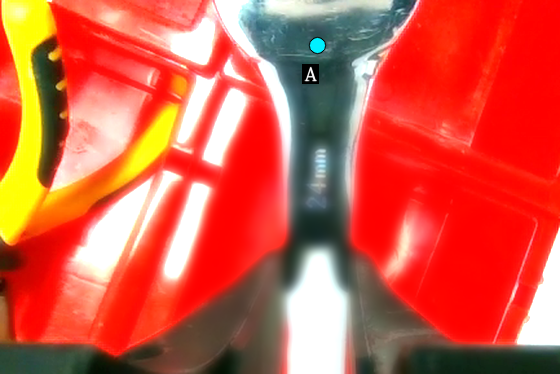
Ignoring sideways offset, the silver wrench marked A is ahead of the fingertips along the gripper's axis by 0.013 m.
